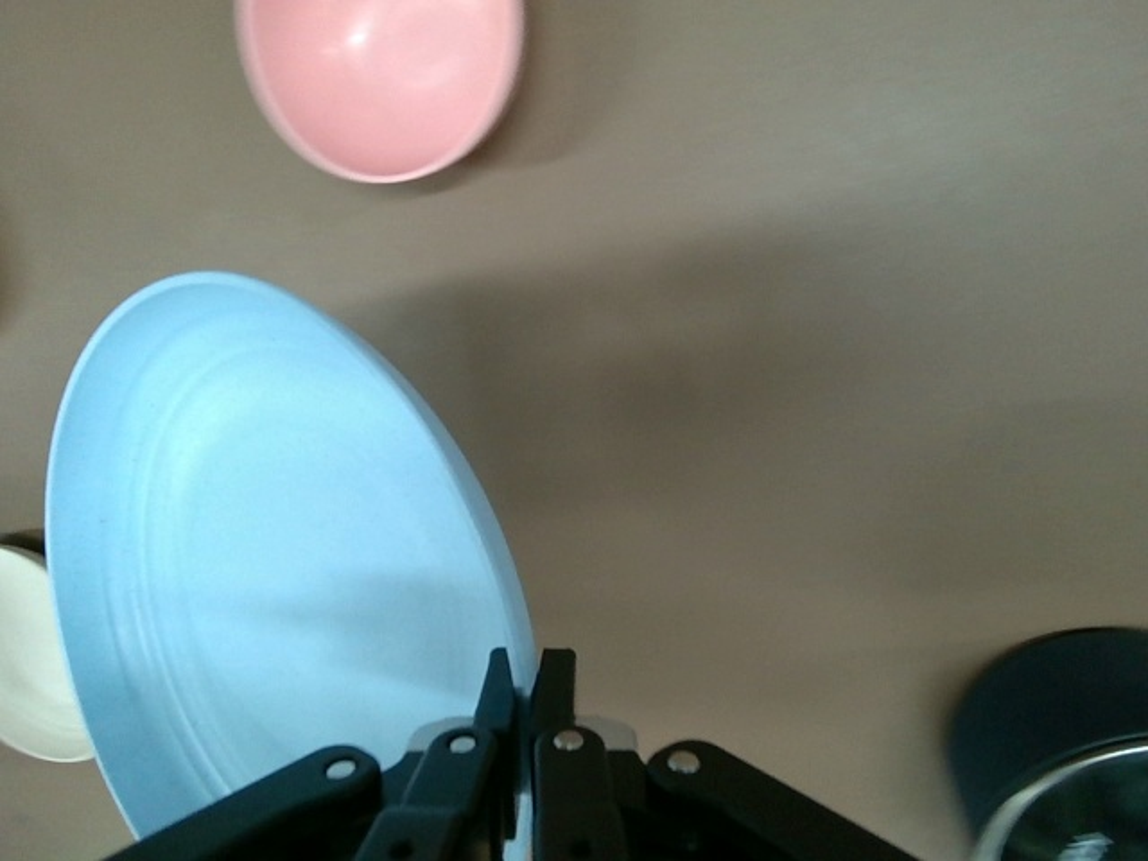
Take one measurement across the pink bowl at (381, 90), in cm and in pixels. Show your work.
Real span: about 12.7 cm
Edge pixels: (253, 91), (510, 91)
Span in pixels = 510 - 253 = 257 px
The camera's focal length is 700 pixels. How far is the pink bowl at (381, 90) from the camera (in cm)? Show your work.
Distance = focal length * real span / span in pixels = 700 * 12.7 / 257 = 34.6 cm
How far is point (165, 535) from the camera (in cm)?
22.4
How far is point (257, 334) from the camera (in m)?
0.185
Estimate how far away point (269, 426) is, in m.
0.198
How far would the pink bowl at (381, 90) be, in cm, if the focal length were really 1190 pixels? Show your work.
Distance = focal length * real span / span in pixels = 1190 * 12.7 / 257 = 58.8 cm
